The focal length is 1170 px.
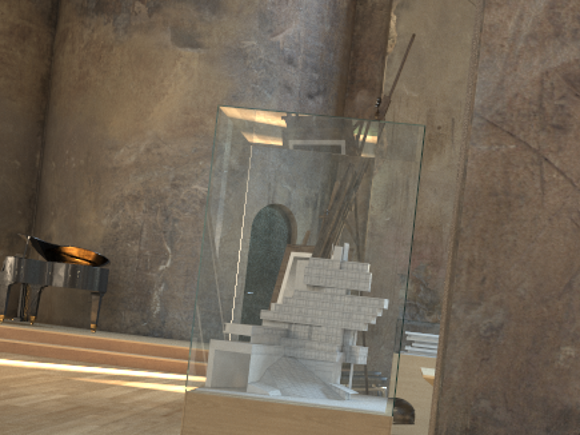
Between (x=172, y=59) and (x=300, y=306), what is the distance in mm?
15067

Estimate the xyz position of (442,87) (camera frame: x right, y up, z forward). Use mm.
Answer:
(1447, 1228, 11239)

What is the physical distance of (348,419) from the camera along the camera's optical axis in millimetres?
3258

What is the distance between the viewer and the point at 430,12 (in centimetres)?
1131

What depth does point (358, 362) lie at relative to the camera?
1265 inches

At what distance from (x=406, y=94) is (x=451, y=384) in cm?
736

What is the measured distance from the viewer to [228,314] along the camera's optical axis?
4435cm

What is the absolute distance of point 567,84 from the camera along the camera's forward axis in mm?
4200

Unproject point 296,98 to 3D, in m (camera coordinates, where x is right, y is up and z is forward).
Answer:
(0.11, 1.87, 18.70)

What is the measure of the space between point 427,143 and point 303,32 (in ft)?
26.1

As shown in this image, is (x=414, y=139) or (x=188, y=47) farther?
(x=414, y=139)

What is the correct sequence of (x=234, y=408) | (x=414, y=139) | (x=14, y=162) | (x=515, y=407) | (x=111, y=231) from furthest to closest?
(x=414, y=139), (x=14, y=162), (x=111, y=231), (x=515, y=407), (x=234, y=408)

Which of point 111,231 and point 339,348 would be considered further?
point 339,348

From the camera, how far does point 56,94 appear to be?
19.5 meters

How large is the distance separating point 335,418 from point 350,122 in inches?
1721

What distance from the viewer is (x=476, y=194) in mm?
4196

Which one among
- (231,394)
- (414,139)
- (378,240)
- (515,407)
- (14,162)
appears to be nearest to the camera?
(515,407)

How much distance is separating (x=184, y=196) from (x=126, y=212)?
947mm

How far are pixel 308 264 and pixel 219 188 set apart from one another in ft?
47.6

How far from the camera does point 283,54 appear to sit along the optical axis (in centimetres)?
1856

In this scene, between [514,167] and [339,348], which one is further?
[339,348]

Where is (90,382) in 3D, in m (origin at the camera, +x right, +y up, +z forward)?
(-2.08, -1.72, 12.14)

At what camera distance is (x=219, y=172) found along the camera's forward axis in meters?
45.9
